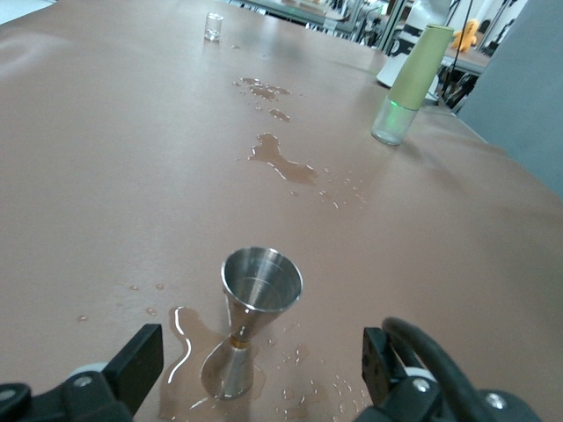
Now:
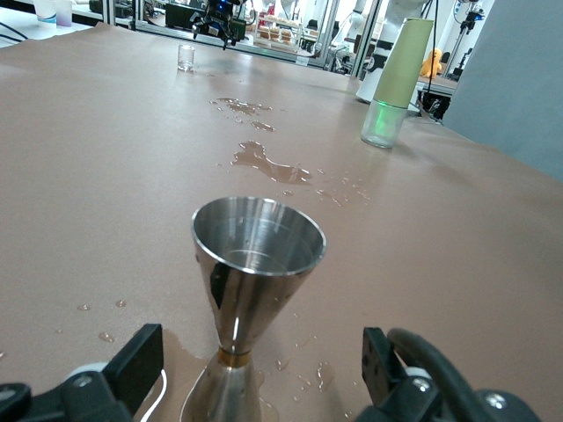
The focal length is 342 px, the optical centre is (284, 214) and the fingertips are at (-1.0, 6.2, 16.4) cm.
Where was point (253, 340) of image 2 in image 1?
[253, 336]
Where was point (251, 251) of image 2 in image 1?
[257, 278]
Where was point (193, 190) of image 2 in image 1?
[215, 185]
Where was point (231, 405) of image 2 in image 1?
[235, 371]
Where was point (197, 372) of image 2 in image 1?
[213, 343]
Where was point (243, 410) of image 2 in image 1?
[242, 374]
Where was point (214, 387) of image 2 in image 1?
[225, 359]
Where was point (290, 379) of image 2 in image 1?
[276, 354]
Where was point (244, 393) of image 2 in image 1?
[244, 364]
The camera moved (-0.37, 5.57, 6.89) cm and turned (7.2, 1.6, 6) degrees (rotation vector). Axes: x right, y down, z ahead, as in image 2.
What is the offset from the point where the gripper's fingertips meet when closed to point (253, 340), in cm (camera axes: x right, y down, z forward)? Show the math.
Match in image 1: (253, 336)
Lens distortion: small
Corrected for the turn = (253, 336) rotated by (-7.2, -1.6, -6) degrees = (257, 391)
Shift in y = 391 - 340 = 51 px
Pixels from centre = 391 - 214 = 177 px
Depth = (focal length * move down - pixels from centre * move ahead) / shift = (342 * 5.57 - 177 * 6.89) / 51 = (1904.94 - 1219.53) / 51 = 685.41 / 51 = 13.4 cm
Right of the camera = (x - centre x) * depth / focal length = (253 - 284) * 13.4 / 342 = -1.2 cm
Down from the camera = (y - centre y) * depth / focal length = (340 - 214) * 13.4 / 342 = 4.9 cm
Offset = (right, down, depth) - fingertips = (-1.2, 4.9, 13.4) - (-1.0, 6.2, 16.4) = (-0.2, -1.3, -3.0) cm
Is that point where the fingertips would close? maybe
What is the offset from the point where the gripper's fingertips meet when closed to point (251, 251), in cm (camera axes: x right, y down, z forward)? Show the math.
Match in image 1: (257, 278)
Lens distortion: small
Corrected for the turn = (257, 278) rotated by (-7.2, -1.6, -6) degrees = (256, 327)
Shift in y = 327 - 251 = 76 px
Pixels from centre = 327 - 214 = 113 px
Depth = (focal length * move down - pixels from centre * move ahead) / shift = (342 * 5.57 - 113 * 6.89) / 76 = (1904.94 - 778.57) / 76 = 1126.37 / 76 = 14.8 cm
Right of the camera = (x - centre x) * depth / focal length = (251 - 284) * 14.8 / 342 = -1.4 cm
Down from the camera = (y - centre y) * depth / focal length = (251 - 214) * 14.8 / 342 = 1.6 cm
Offset = (right, down, depth) - fingertips = (-1.4, 1.6, 14.8) - (-1.0, 6.2, 16.4) = (-0.4, -4.6, -1.6) cm
Is that point where the fingertips would close? no
